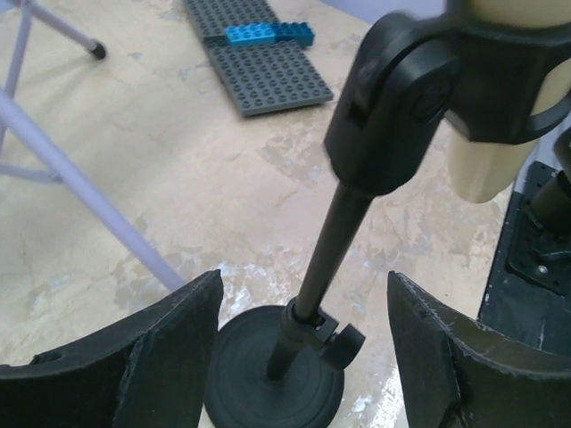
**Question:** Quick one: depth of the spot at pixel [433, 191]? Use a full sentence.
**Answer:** From the viewpoint of this photo, the spot at pixel [433, 191] is 18.0 inches away.

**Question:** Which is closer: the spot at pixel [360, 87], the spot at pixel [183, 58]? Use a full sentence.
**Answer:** Of the spot at pixel [360, 87] and the spot at pixel [183, 58], the camera is closer to the spot at pixel [360, 87].

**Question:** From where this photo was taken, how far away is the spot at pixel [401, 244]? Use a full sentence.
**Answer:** The distance between the lens and the spot at pixel [401, 244] is 16.0 inches.

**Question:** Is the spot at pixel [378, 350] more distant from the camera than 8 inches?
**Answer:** Yes

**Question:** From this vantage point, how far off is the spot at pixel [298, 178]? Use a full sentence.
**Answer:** The distance from the camera to the spot at pixel [298, 178] is 17.4 inches.

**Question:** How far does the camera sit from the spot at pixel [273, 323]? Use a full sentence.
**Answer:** Relative to the camera, the spot at pixel [273, 323] sits at a depth of 13.1 inches.

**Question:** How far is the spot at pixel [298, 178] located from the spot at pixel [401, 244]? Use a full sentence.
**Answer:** The straight-line distance between the spot at pixel [298, 178] and the spot at pixel [401, 244] is 5.4 inches.

